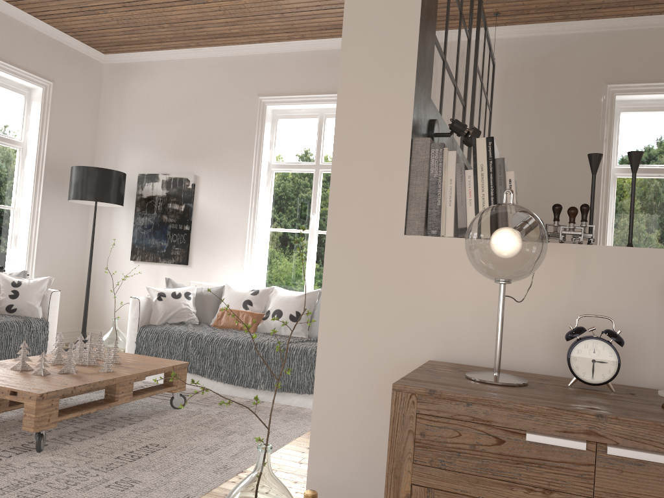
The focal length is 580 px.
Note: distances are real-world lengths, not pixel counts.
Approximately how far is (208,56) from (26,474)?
4.44 meters

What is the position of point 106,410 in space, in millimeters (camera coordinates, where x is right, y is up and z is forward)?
(-1389, -991, 3536)

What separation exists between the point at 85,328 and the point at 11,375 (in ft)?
8.71

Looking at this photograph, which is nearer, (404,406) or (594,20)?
(404,406)

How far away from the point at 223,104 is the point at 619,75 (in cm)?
354

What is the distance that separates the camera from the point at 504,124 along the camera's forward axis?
477 centimetres

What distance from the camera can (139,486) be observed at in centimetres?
240

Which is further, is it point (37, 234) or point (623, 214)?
point (37, 234)

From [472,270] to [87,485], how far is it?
1.87m

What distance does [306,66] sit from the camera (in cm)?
543

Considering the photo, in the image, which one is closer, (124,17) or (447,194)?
(447,194)

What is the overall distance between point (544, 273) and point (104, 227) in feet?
18.2

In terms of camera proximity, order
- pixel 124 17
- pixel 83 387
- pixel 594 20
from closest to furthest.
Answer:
pixel 83 387 → pixel 594 20 → pixel 124 17

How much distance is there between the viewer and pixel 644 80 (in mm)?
4423

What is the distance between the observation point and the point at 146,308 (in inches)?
181

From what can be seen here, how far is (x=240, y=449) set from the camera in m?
2.98

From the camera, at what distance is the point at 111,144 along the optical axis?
617 centimetres

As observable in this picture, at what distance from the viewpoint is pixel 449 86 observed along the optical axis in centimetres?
272

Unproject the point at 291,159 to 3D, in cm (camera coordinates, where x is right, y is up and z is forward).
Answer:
(-40, 88, 565)

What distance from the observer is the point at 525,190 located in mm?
4676

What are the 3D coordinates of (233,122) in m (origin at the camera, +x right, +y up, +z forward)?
(-0.97, 1.24, 5.66)

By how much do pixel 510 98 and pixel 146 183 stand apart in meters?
3.64

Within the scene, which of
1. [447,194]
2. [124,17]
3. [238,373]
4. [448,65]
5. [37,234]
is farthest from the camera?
[37,234]
